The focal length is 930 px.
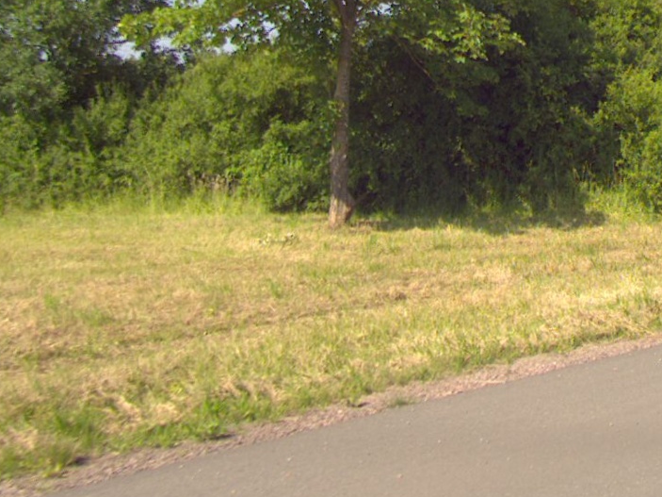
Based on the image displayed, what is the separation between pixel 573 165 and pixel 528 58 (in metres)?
2.19

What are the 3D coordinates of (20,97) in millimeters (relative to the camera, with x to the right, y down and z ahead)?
(-7232, -3442, 22508)

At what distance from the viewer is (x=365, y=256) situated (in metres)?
12.7

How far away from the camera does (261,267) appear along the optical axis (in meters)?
12.1

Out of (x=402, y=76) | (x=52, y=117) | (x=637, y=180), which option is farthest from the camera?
(x=52, y=117)

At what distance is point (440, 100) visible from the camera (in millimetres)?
17751

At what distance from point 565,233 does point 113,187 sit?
11.5 meters

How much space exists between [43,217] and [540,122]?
11.1 metres

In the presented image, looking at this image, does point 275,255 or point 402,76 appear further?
point 402,76

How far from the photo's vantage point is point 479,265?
10.9 m

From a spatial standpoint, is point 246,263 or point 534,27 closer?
point 246,263

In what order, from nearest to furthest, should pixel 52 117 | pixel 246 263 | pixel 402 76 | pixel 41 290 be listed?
pixel 41 290
pixel 246 263
pixel 402 76
pixel 52 117

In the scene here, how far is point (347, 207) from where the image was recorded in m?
19.5

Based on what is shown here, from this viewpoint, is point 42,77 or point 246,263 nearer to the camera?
point 246,263

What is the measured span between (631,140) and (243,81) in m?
8.63

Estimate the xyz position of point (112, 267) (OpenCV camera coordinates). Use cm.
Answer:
(-287, 21, 1291)

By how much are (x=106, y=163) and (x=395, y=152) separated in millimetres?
7507

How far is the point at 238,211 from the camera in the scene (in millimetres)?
20136

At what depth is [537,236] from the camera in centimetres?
1476

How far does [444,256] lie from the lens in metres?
12.0

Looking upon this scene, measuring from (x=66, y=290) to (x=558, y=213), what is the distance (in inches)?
369

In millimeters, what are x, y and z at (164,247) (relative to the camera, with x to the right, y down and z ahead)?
(-2597, -44, 15247)

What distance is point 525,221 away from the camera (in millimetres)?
16542
